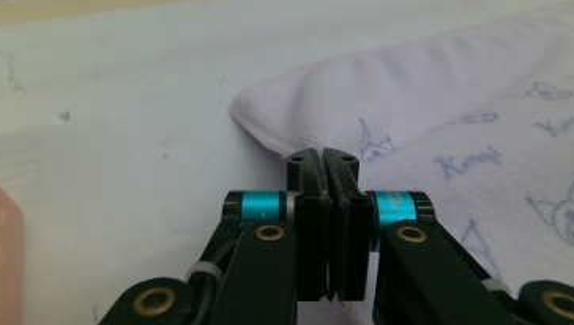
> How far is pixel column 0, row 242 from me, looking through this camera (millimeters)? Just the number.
114
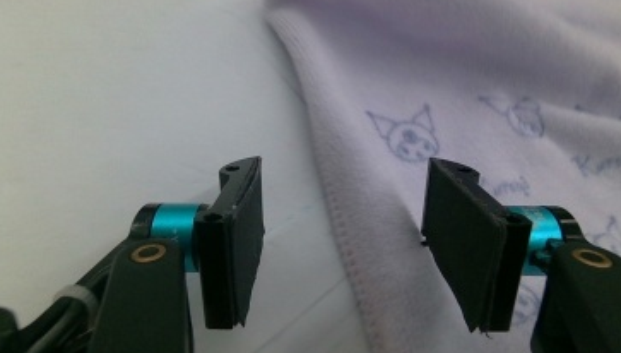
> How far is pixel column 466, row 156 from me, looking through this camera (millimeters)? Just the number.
126
